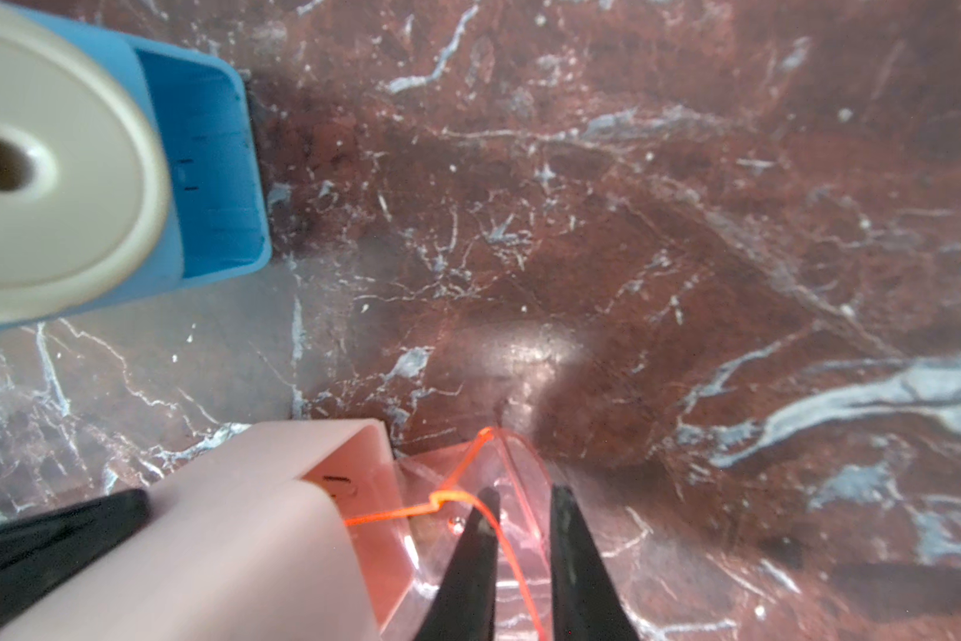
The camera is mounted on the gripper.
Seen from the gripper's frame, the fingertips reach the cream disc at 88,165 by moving 0.082 metres to the left, 0.073 metres up and 0.012 metres forward.
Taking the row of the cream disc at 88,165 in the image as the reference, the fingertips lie below it.
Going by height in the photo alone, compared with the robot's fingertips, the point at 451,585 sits lower.
